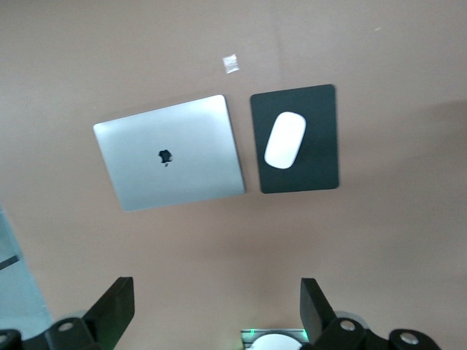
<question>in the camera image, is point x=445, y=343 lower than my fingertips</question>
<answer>yes</answer>
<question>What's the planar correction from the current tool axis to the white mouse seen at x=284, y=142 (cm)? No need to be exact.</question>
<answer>11cm right, 10cm up</answer>
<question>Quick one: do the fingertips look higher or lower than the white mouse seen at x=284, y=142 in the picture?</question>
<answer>lower</answer>
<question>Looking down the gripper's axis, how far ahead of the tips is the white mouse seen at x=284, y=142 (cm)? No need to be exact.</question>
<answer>41cm</answer>
